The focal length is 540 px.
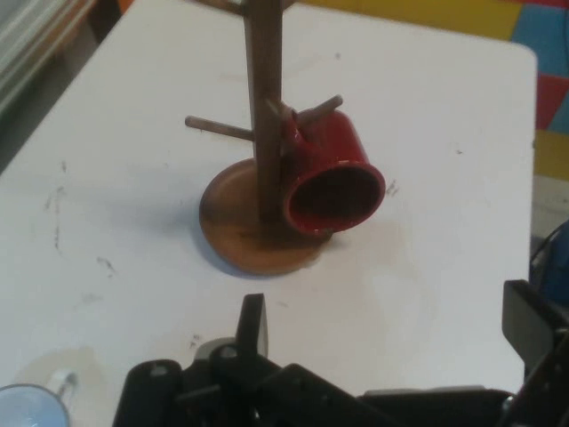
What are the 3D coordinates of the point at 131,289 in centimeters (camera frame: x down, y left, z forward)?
(7.8, 15.6, 54.6)

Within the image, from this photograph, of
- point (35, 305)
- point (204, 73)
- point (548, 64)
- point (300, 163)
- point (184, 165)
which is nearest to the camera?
point (300, 163)

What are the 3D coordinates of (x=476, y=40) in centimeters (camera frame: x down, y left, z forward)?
(-24.5, -27.1, 77.2)

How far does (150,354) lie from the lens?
1.669ft

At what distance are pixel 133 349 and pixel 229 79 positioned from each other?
0.378 m

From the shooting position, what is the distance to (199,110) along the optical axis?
68.8 cm

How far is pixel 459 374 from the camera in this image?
50.3cm

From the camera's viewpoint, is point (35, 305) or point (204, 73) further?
point (204, 73)

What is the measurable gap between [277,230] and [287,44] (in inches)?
12.71

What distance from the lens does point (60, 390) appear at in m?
0.471

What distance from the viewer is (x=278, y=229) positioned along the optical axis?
0.570m

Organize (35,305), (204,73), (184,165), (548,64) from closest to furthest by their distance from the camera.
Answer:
(35,305)
(184,165)
(204,73)
(548,64)

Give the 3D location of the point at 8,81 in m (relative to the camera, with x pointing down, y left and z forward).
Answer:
(-0.191, 0.402, 0.789)

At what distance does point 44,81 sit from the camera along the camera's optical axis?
101.5cm

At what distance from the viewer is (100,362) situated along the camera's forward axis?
1.655 feet

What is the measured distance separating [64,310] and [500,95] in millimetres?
586

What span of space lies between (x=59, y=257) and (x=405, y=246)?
0.366 meters

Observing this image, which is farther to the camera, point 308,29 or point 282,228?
point 308,29

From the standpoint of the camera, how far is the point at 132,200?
608 mm

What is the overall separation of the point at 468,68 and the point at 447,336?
0.395 metres

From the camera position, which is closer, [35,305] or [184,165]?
[35,305]

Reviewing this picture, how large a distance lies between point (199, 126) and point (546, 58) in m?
0.916

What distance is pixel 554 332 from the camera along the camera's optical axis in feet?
0.440
